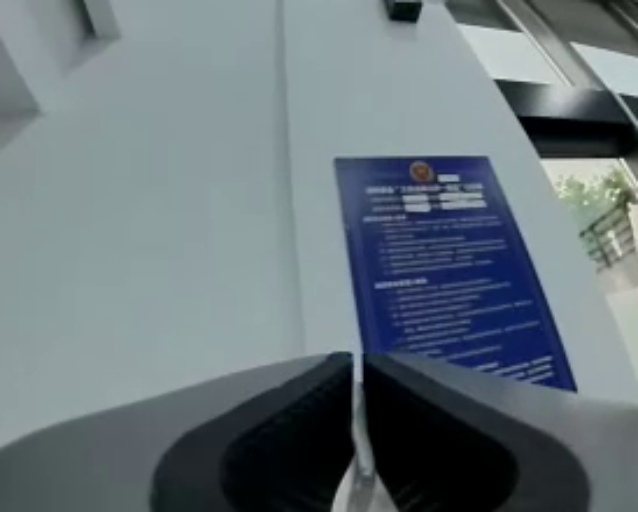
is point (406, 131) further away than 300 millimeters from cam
yes
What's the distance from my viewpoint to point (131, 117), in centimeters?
It's 60.1 centimeters away.
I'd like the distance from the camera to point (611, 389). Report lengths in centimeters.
The camera is 42.9 centimeters from point (611, 389).
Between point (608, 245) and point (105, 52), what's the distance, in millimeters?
The distance is about 1604 millimeters.
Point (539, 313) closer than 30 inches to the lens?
yes
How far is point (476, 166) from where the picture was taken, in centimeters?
It's about 58.5 centimeters away.
